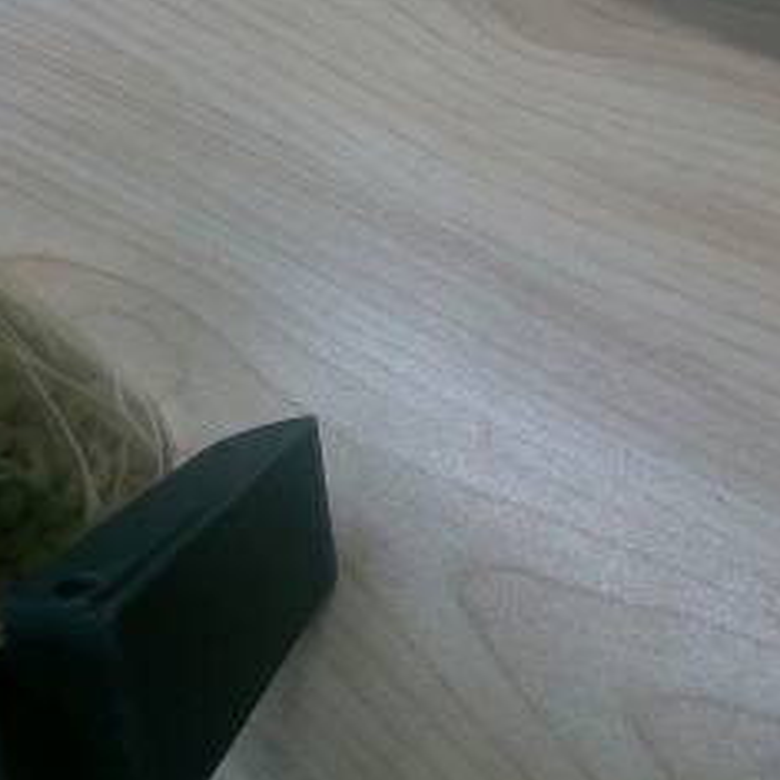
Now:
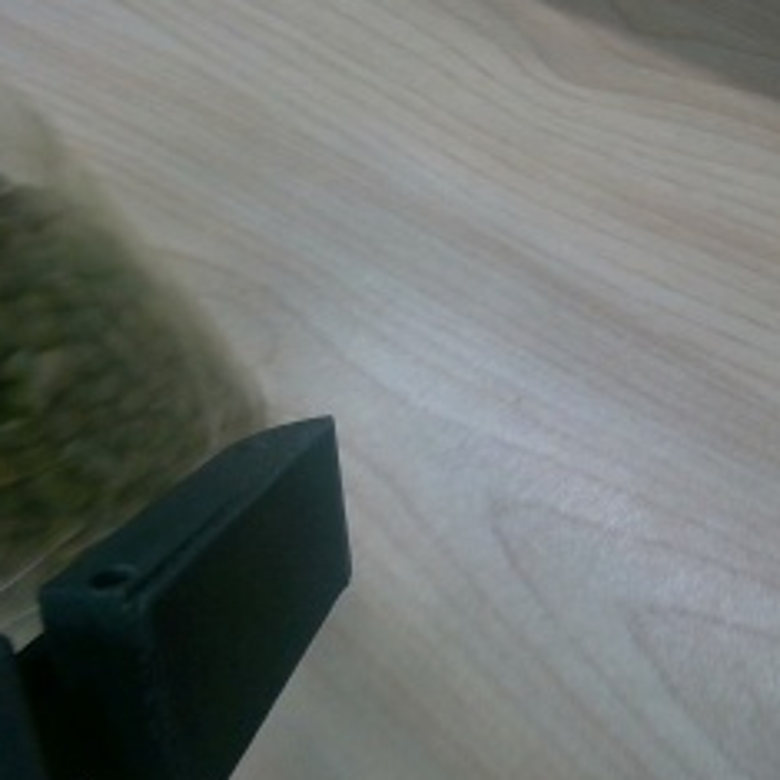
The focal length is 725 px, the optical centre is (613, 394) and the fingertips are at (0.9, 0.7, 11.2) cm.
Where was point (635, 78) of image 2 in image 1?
[614, 37]
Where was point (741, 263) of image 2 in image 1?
[749, 257]
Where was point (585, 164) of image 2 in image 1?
[559, 140]
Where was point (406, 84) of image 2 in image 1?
[343, 49]
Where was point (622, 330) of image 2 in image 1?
[610, 341]
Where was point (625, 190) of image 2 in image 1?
[607, 171]
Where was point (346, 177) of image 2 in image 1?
[272, 162]
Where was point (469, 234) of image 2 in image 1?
[422, 228]
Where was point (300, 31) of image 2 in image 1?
out of view
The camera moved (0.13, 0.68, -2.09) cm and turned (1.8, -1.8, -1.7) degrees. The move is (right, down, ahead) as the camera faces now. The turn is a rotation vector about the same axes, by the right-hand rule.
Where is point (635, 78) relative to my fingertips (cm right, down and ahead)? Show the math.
Match in image 1: (614, 37)
Lens distortion: small
Corrected for the turn = (614, 37) rotated by (-1.8, 1.8, 1.7) degrees = (647, 65)
Parallax in y = 65 - 78 = -13 px
Pixels from centre = 65 - 394 = -329 px
Depth = (focal length * move down - pixels from centre * move ahead) / parallax = (725 * 0.68 - (-329) * (-2.09)) / (-13) = (493 - 687.61) / (-13) = -194.61 / (-13) = 15.0 cm
Right of the camera = (x - centre x) * depth / focal length = (635 - 613) * 15.0 / 725 = 0.5 cm
Down from the camera = (y - centre y) * depth / focal length = (78 - 394) * 15.0 / 725 = -6.5 cm
From the fingertips = (right, down, depth) - fingertips = (0.5, -6.5, 15.0) - (0.9, 0.7, 11.2) = (-0.4, -7.2, 3.8) cm
Would closing now pinch that exact spot? no
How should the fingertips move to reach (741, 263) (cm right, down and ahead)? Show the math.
Match in image 1: (749, 257)
Lens distortion: small
Corrected for the turn = (749, 257) rotated by (-1.8, 1.8, 1.7) degrees = (776, 284)
Parallax in x = 776 - 741 = 35 px
Pixels from centre = 776 - 613 = 163 px
Depth = (focal length * move right - pixels from centre * move ahead) / parallax = (725 * 0.13 - 163 * (-2.09)) / 35 = (94.25 - (-340.67)) / 35 = 434.92 / 35 = 12.4 cm
Right of the camera = (x - centre x) * depth / focal length = (741 - 613) * 12.4 / 725 = 2.2 cm
Down from the camera = (y - centre y) * depth / focal length = (263 - 394) * 12.4 / 725 = -2.2 cm
From the fingertips = (right, down, depth) - fingertips = (2.2, -2.2, 12.4) - (0.9, 0.7, 11.2) = (1.3, -2.9, 1.2) cm
Would closing now pinch that exact spot? no
